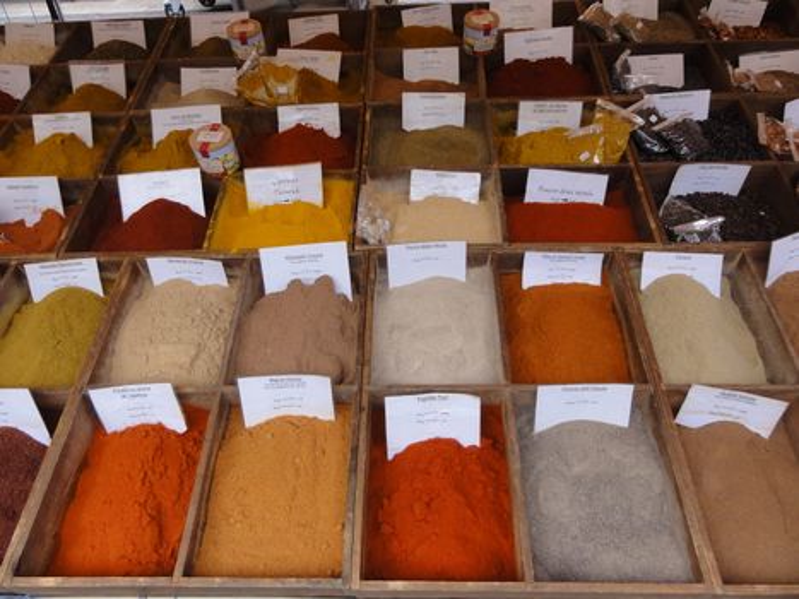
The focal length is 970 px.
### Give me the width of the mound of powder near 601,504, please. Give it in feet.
0.7

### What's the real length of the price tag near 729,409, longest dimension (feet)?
0.4

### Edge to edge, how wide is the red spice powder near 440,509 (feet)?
0.7

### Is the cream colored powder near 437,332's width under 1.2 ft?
Yes

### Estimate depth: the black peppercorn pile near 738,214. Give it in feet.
5.1

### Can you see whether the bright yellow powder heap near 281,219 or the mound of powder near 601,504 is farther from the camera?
bright yellow powder heap

